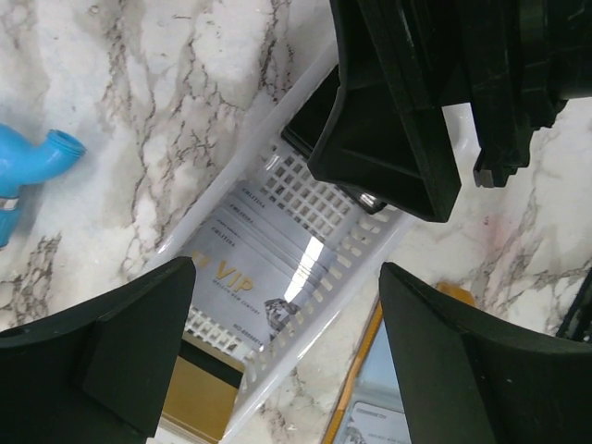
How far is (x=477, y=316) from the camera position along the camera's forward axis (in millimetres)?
88

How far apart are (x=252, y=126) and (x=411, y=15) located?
0.542ft

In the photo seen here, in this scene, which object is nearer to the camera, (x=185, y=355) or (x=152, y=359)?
(x=152, y=359)

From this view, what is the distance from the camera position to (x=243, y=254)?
0.234 m

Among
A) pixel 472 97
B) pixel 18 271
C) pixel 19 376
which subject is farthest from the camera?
pixel 18 271

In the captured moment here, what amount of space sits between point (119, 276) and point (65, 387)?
185mm

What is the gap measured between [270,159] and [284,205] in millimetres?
32

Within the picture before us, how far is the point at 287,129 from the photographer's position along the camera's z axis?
0.233 metres

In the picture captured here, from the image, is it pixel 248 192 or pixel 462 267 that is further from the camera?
pixel 462 267

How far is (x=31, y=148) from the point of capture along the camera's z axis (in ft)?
0.644

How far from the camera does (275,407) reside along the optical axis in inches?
10.55

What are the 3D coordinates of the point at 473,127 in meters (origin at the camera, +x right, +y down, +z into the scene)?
(0.128, -0.073, 0.265)

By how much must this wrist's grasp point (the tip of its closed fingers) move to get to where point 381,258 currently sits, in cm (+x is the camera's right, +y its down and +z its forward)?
(5.7, 0.1, 7.3)

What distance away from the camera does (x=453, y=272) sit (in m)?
0.278

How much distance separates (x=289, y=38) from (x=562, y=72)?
0.593 feet

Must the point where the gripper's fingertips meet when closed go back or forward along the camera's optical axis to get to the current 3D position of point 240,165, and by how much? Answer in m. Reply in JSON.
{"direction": "forward", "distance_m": 0.052}

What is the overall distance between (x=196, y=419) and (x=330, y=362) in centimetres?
10.5

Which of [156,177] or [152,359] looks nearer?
[152,359]

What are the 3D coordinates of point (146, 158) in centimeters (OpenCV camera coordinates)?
(-9.8, -4.4, 23.3)

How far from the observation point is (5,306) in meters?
0.230

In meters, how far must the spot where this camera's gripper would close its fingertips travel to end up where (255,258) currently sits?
0.090

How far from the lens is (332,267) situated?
251 mm

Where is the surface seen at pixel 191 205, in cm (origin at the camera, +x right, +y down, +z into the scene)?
(-7.2, -1.4, 24.1)

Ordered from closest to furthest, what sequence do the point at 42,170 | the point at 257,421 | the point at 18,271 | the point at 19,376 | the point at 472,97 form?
the point at 19,376, the point at 472,97, the point at 42,170, the point at 18,271, the point at 257,421

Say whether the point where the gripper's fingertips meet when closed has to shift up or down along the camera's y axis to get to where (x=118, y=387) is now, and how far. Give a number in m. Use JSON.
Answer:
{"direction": "down", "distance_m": 0.021}

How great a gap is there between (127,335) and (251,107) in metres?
0.182

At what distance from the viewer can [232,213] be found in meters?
0.230
